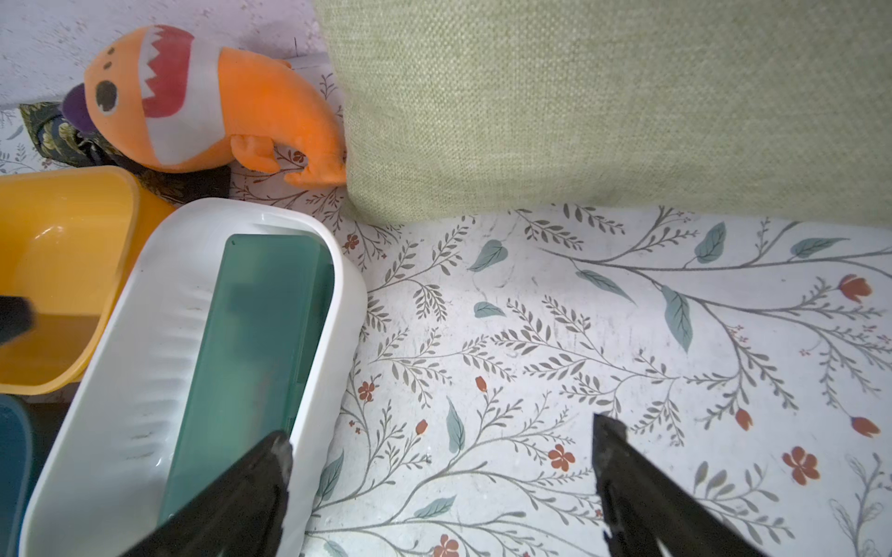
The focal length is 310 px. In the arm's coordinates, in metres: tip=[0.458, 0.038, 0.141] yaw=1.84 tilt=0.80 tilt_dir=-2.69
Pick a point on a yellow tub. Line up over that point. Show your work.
Yellow tub: pixel (79, 217)
Where the gripper would land: (479, 412)
Error right in the picture ≈ -0.398 m
Error up in the picture ≈ 0.165 m
Picture right, in the arm's axes = (cos(yaw), sin(yaw)) = (cos(1.84), sin(1.84)) = (-0.266, 0.964)
Picture up, in the arm's axes = (-sin(yaw), cos(yaw)) = (-0.964, -0.266)
Move = error right × picture right + error up × picture up = -0.398 × (-0.266, 0.964) + 0.165 × (-0.964, -0.266) = (-0.053, -0.428) m
Target = tip + move = (0.458, 0.038) + (-0.053, -0.428) = (0.405, -0.390) m
Length of the move = √((-0.053)² + (-0.428)²) = 0.431 m
Lined up to begin with (within 0.02 m)? 0.431 ≥ 0.02, so no
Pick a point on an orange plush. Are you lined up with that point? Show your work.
Orange plush: pixel (193, 105)
Where the gripper would land: (479, 412)
Error right in the picture ≈ -0.212 m
Error up in the picture ≈ 0.211 m
Picture right, in the arm's axes = (cos(yaw), sin(yaw)) = (cos(1.84), sin(1.84)) = (-0.266, 0.964)
Picture up, in the arm's axes = (-sin(yaw), cos(yaw)) = (-0.964, -0.266)
Move = error right × picture right + error up × picture up = -0.212 × (-0.266, 0.964) + 0.211 × (-0.964, -0.266) = (-0.147, -0.260) m
Target = tip + move = (0.458, 0.038) + (-0.147, -0.260) = (0.311, -0.222) m
Length of the move = √((-0.147)² + (-0.260)²) = 0.299 m
Lined up (within 0.02 m)? 0.299 ≥ 0.02, so no
